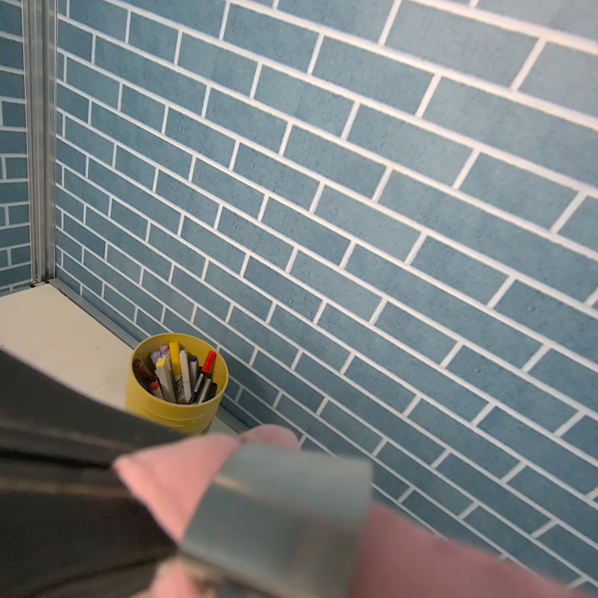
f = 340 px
Q1. Would the hand remain short of the yellow pen cup @ (178, 382) following a 20 cm forward move along its axis? Format: JSON
A1. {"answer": true}

Q2. How close are the fingertips to the buckle @ (281, 513), distance-wise in centimeters? Format: JSON
A2. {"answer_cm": 4.5}

Q3. How far to the side of the end effector does the yellow pen cup @ (178, 382) lie in centimeters? Format: JSON Positive means left.
A3. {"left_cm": 10.0}

